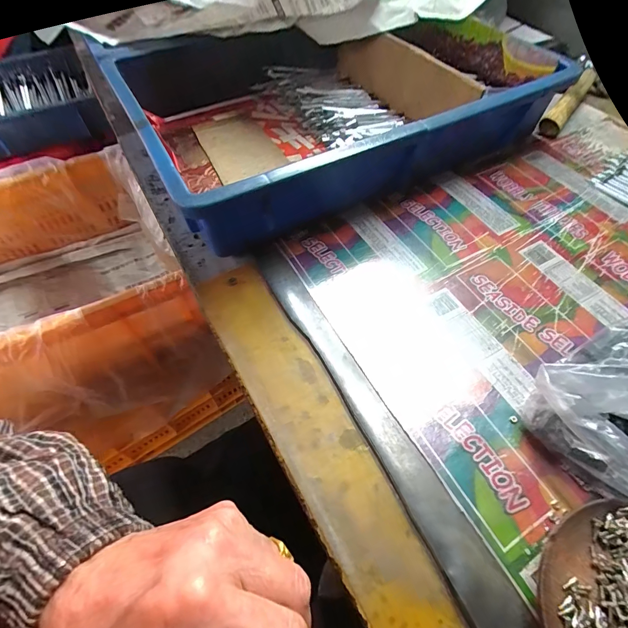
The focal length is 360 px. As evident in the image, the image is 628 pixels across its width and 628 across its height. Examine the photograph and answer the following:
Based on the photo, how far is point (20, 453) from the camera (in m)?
0.220

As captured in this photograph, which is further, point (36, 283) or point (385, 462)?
point (36, 283)

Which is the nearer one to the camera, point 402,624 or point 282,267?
point 402,624

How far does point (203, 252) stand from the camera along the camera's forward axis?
33.6cm

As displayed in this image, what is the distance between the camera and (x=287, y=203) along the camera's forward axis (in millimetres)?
304

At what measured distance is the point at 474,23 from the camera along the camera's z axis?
42.6 centimetres

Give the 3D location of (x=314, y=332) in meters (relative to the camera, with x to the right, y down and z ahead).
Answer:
(0.000, 0.015, 0.282)

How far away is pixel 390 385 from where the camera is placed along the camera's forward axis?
10.12 inches

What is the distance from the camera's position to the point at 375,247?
0.333 metres

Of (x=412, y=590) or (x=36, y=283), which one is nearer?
(x=412, y=590)

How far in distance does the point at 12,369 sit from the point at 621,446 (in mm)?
579

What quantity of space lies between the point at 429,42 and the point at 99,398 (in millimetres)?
656

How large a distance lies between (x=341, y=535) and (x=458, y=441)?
0.308 feet

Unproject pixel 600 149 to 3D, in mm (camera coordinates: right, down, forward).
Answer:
(324, -186, 412)

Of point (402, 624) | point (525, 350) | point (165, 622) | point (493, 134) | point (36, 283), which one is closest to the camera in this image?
point (165, 622)

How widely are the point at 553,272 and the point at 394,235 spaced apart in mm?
140

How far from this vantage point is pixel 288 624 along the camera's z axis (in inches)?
5.60

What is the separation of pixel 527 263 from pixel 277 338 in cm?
22.9

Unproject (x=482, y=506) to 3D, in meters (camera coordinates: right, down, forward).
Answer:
(0.099, 0.113, 0.214)

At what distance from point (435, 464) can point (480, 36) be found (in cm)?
47.6

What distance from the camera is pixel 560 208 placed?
14.24 inches

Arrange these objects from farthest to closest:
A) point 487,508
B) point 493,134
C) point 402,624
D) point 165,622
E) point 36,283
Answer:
point 36,283, point 493,134, point 487,508, point 402,624, point 165,622

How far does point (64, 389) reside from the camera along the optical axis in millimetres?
485
